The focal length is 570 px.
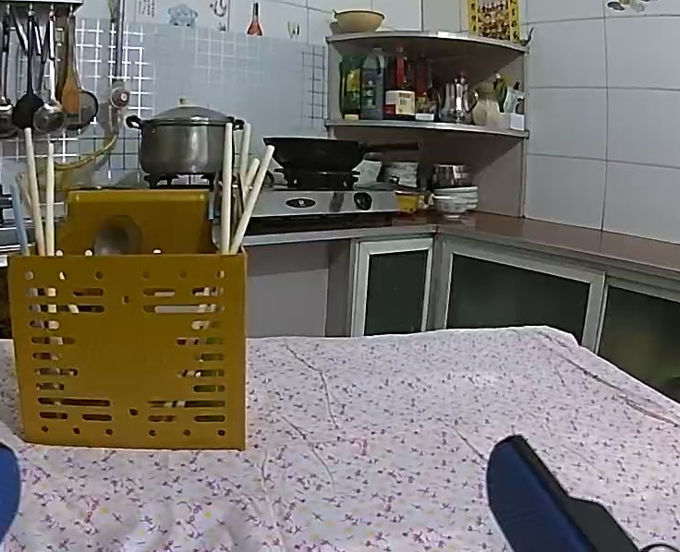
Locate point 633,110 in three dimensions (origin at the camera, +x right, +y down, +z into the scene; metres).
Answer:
(0.995, -0.537, 1.661)

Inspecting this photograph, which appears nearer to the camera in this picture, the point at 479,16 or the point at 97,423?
the point at 97,423

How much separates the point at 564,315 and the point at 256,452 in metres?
1.195

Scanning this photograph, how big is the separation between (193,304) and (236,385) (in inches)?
2.35

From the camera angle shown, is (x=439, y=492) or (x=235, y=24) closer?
(x=439, y=492)

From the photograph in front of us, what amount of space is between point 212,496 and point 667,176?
178.6 centimetres

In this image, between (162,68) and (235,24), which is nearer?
(162,68)

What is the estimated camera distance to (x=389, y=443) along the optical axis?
0.373 m

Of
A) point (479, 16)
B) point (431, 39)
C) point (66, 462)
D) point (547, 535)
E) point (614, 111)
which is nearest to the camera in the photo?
point (547, 535)

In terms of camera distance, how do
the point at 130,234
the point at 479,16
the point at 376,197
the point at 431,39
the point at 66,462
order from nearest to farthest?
1. the point at 66,462
2. the point at 130,234
3. the point at 376,197
4. the point at 431,39
5. the point at 479,16

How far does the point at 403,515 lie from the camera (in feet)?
0.961

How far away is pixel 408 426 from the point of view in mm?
397

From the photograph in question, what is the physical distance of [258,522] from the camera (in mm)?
277

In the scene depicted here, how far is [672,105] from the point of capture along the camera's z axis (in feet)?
5.091

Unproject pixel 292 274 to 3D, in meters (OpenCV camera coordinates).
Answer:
(-0.119, -0.004, 1.428)

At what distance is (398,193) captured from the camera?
1.698 meters

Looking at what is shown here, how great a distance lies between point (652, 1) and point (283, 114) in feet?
4.491

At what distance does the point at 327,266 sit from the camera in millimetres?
1501

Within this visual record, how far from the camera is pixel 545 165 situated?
1.957 meters

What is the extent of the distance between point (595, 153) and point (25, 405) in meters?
1.900

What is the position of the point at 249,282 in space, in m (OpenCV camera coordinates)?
(-0.215, 0.014, 1.353)

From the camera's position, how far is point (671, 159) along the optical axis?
158.5 centimetres

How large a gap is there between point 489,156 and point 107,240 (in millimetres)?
1945
